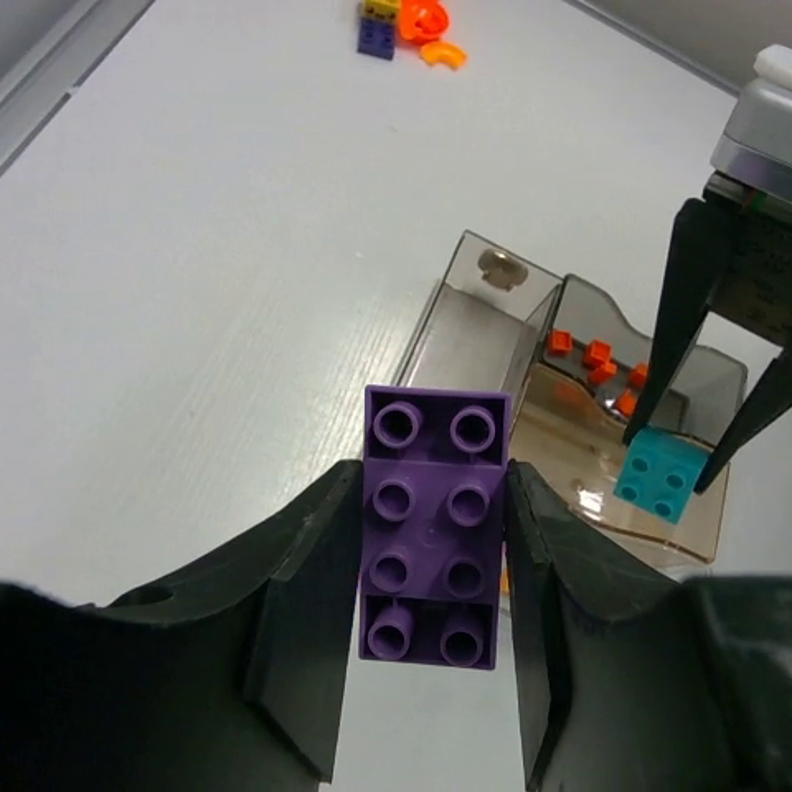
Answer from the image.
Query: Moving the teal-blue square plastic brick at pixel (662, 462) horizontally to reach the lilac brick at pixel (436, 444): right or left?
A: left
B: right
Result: A
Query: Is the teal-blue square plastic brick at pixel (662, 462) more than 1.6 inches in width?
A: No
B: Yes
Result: A
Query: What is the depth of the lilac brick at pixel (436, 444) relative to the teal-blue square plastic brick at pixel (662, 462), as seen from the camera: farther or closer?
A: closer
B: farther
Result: A
